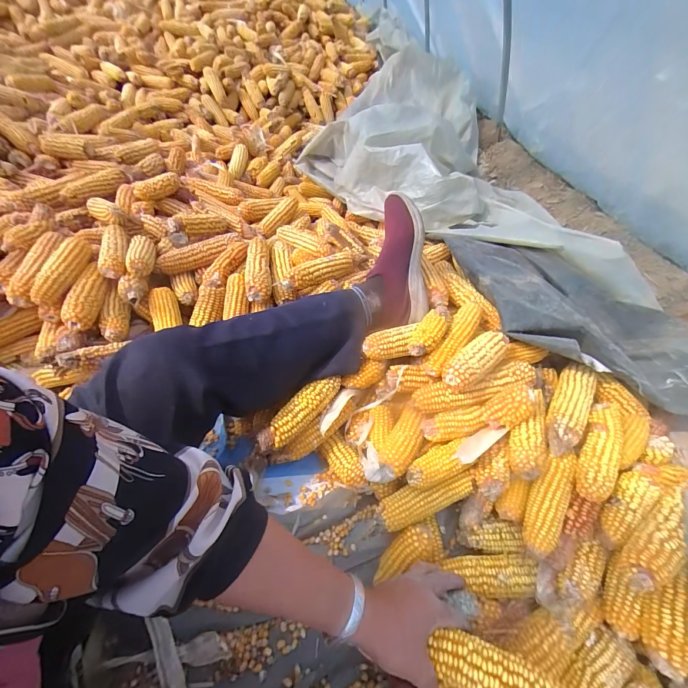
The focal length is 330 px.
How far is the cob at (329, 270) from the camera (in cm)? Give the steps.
Endpoints: (282, 284), (365, 256)
Actual size ≈ 17.2 cm
Apparent size = √((365 − 282)² + (284 − 256)²) = 88 px
Distance = focal length × actual size / apparent size = 330 × 17.2 / 88 = 64.5 cm
